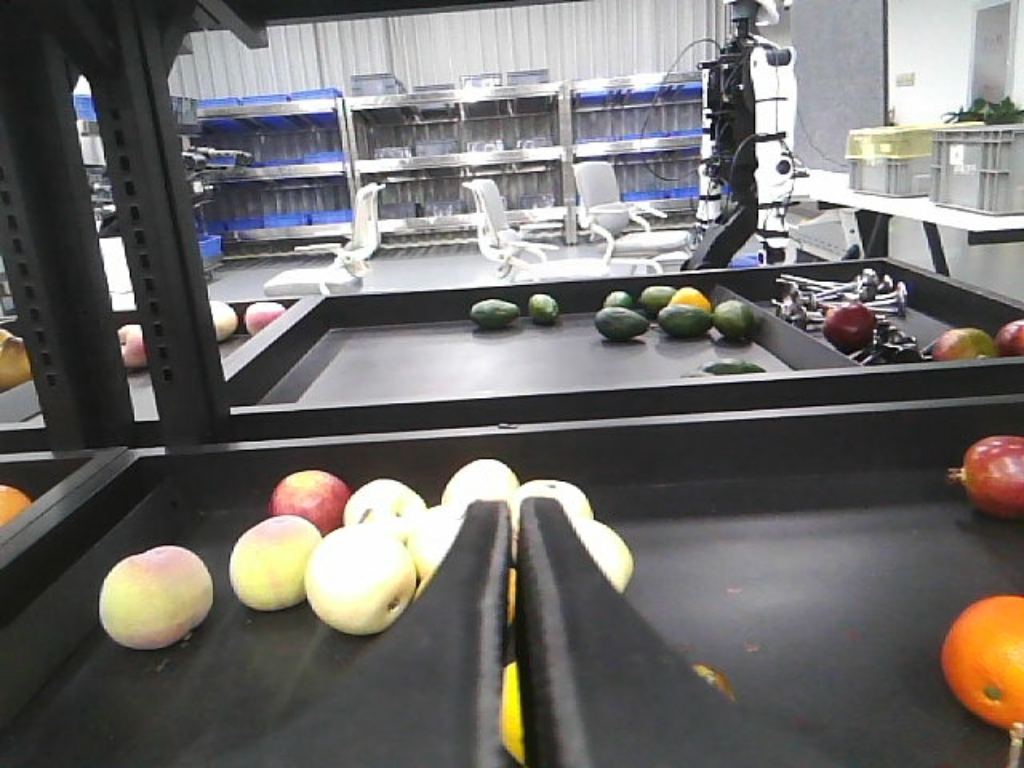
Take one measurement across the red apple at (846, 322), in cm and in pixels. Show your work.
Real size: about 7.6 cm
Edge pixels: (831, 309), (870, 343)
Apparent size = sqrt((870 - 831)^2 + (343 - 309)^2) = 52 px
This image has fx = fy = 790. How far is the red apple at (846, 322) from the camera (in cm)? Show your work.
Distance from the camera = focal length * real size / apparent size = 790 * 7.6 / 52 = 115.5 cm
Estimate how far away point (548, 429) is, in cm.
83.4
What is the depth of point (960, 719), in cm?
49.7
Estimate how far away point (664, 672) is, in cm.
7.3
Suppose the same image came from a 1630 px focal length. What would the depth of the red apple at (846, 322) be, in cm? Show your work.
Distance from the camera = focal length * real size / apparent size = 1630 * 7.6 / 52 = 238.2 cm
